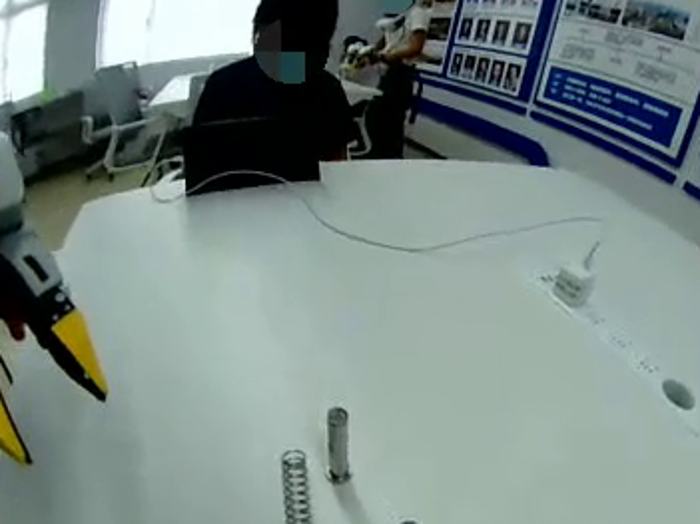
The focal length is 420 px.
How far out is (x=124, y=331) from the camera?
35.5cm

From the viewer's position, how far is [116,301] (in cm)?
39.7

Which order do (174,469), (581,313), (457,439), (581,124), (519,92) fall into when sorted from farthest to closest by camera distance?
(519,92)
(581,124)
(581,313)
(457,439)
(174,469)

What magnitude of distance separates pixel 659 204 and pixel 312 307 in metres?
2.22

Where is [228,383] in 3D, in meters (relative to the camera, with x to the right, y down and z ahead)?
(-0.096, 0.087, 0.304)

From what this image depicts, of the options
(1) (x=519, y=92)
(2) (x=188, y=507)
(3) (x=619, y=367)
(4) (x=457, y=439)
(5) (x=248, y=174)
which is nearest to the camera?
(2) (x=188, y=507)

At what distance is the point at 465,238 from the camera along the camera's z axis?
553 millimetres

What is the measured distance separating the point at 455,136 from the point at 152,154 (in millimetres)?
2567

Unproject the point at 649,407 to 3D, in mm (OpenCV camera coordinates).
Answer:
(266, 122, 289)

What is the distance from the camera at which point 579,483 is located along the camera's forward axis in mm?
225

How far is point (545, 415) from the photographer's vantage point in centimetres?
28.2

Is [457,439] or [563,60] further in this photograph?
[563,60]

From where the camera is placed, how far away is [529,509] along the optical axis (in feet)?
0.69

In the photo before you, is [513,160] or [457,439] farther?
[513,160]

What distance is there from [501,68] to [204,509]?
3362 millimetres

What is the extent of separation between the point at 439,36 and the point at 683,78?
8.251 ft

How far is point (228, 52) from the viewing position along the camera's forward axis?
13.444ft

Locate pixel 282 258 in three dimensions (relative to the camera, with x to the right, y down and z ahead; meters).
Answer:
(-0.077, -0.006, 0.477)

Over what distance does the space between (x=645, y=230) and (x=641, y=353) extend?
52.0 centimetres

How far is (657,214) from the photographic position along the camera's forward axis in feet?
6.01

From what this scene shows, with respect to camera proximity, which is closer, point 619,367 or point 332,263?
point 619,367

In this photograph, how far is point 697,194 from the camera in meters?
1.58

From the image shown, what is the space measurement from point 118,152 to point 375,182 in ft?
6.57
